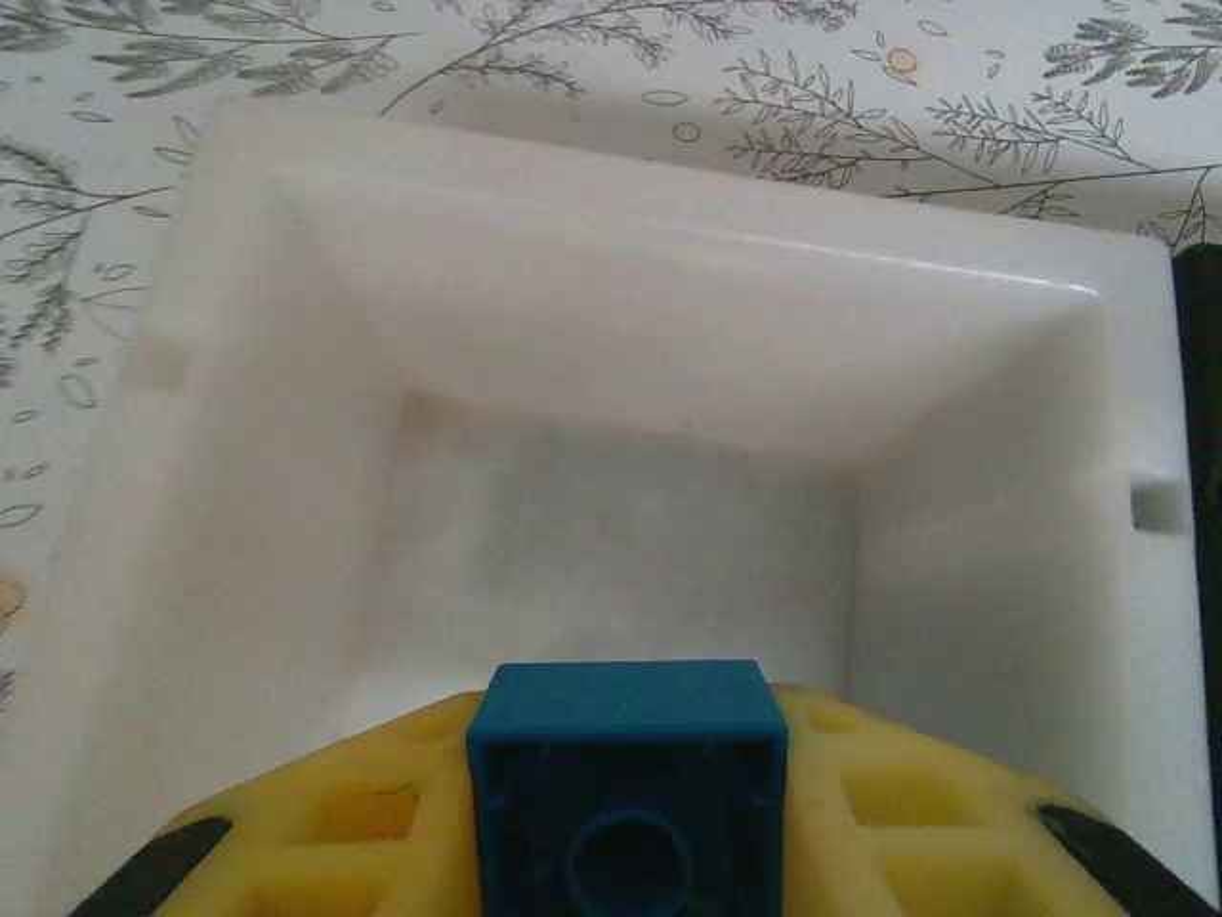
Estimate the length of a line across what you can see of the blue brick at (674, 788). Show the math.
True size ~ 2.9 cm
Edges: (474, 788), (783, 788)
Size in the image = 783 - 474 = 309 px
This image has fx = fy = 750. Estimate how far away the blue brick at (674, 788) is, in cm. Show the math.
Distance from the camera = focal length * true size / size in the image = 750 * 2.9 / 309 = 7.0 cm
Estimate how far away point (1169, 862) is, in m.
0.074
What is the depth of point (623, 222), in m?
0.104
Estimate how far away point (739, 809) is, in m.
0.071
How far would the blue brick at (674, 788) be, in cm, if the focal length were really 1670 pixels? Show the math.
Distance from the camera = focal length * true size / size in the image = 1670 * 2.9 / 309 = 15.7 cm
